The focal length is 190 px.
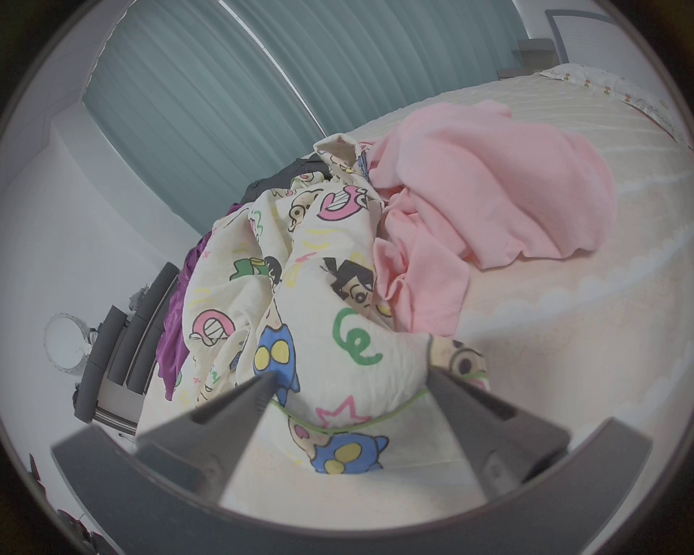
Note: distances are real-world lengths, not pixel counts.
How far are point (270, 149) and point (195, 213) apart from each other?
109.1cm

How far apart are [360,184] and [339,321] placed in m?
0.12

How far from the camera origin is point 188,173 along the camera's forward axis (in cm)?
120.6

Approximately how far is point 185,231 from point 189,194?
0.42 meters

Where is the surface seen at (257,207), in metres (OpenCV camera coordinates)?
(-0.084, -0.067, 0.161)

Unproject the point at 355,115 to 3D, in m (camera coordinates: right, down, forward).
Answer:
(0.056, -1.022, 0.948)

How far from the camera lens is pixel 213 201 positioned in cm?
145.3

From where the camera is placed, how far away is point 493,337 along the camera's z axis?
8.0 cm

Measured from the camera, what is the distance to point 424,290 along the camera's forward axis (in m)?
0.10

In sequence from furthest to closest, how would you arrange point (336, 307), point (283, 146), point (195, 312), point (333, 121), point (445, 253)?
point (283, 146)
point (333, 121)
point (195, 312)
point (445, 253)
point (336, 307)

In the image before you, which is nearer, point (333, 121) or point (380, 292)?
point (380, 292)

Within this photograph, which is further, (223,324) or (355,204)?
(223,324)

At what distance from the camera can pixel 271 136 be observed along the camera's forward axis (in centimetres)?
104.5

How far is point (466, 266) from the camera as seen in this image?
9.2cm

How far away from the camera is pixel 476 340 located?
0.09m

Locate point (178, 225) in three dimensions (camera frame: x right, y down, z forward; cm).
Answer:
(-174.4, -54.6, 149.3)

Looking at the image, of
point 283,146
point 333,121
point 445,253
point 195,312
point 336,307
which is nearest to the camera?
point 336,307

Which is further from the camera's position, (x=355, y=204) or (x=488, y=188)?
(x=355, y=204)

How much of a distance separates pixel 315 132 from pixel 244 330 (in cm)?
135.0

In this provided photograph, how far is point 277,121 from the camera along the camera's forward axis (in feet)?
3.18

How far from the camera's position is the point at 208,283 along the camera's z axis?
0.14 m

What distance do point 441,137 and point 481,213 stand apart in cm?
4.7

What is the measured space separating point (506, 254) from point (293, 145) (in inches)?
56.35
